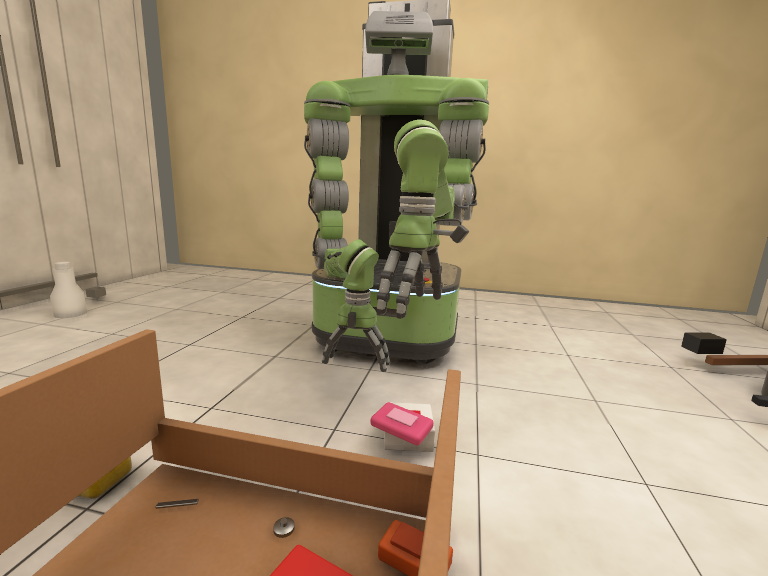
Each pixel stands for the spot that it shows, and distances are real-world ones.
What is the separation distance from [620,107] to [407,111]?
4.104 ft

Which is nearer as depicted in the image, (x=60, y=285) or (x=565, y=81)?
(x=60, y=285)

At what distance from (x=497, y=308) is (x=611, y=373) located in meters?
0.664

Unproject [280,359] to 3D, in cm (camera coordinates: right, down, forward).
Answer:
(-31.1, 21.5, 115.1)

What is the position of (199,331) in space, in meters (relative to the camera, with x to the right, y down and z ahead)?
(-0.649, 0.153, 1.346)

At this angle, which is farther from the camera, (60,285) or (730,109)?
(730,109)

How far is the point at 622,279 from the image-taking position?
1959mm

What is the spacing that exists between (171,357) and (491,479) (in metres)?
0.946

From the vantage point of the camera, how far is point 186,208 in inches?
95.34

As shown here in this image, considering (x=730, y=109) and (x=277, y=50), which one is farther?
(x=277, y=50)

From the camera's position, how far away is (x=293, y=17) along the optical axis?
2022 millimetres

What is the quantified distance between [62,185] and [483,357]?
1.895 m

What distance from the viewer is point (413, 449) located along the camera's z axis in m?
0.760

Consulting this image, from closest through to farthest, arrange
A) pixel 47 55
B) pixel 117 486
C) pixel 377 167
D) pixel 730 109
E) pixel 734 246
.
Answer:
pixel 117 486, pixel 377 167, pixel 47 55, pixel 730 109, pixel 734 246

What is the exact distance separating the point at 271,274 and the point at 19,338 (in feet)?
3.916

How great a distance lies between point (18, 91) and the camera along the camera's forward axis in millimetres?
1476

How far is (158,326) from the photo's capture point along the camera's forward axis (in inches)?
54.25

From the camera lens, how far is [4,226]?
1.471 meters

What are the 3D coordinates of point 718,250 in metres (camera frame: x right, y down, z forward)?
(1.605, -0.180, 1.837)

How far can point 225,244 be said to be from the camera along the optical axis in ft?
7.935

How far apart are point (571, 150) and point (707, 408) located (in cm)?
134.0

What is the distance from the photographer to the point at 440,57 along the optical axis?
3.814ft

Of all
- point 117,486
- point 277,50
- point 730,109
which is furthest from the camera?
point 277,50
